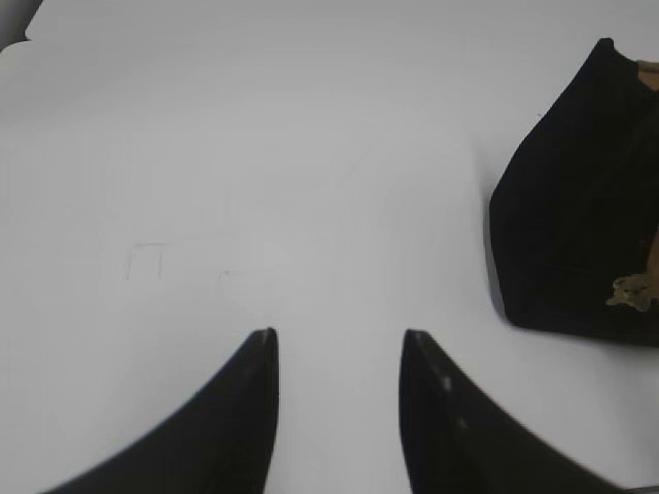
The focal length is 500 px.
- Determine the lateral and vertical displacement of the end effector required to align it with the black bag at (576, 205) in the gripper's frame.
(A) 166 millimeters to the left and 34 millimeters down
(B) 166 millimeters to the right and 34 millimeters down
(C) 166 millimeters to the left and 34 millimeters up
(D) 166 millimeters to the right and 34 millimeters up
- B
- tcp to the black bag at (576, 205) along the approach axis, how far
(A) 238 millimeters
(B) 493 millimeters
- A
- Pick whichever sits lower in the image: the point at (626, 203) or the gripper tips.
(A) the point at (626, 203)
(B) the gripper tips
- B
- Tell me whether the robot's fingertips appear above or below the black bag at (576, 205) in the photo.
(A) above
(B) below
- B
